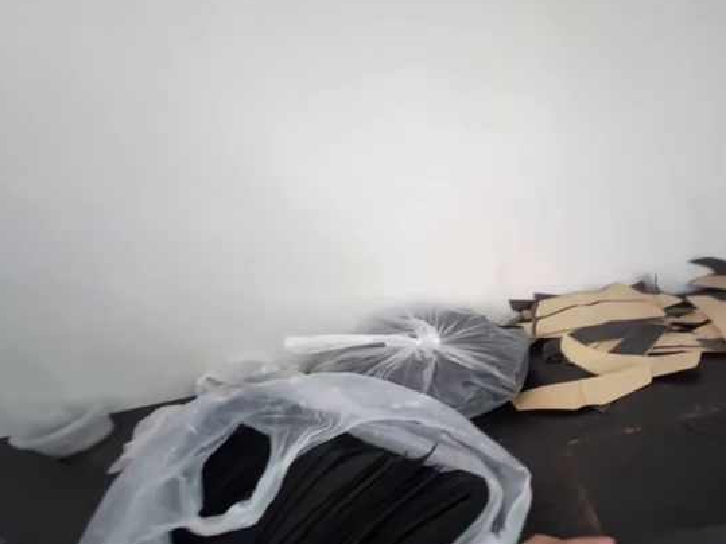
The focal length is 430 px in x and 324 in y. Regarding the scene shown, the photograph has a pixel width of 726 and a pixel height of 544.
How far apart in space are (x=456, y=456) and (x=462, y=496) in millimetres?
59

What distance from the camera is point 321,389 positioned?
553 millimetres

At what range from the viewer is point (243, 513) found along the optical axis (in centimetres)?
44.2

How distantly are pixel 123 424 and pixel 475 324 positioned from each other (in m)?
0.699

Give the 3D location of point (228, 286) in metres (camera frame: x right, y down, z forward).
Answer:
(-0.250, 0.039, 0.949)

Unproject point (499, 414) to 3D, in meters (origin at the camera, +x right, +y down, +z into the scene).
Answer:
(0.181, 0.252, 0.541)

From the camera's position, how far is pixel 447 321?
60.7 cm

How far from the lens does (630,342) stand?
0.532 meters

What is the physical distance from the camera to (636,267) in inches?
24.94

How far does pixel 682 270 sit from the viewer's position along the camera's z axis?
0.614 meters

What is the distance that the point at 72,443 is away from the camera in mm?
847

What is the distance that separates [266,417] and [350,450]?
135 millimetres

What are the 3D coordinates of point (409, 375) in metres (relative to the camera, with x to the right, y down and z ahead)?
(0.061, 0.173, 0.537)

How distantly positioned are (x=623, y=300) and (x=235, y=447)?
1.897 feet

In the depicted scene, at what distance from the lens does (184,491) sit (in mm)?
494

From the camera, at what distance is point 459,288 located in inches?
28.81

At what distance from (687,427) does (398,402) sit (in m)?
0.323

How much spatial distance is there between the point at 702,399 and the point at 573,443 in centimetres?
16.9
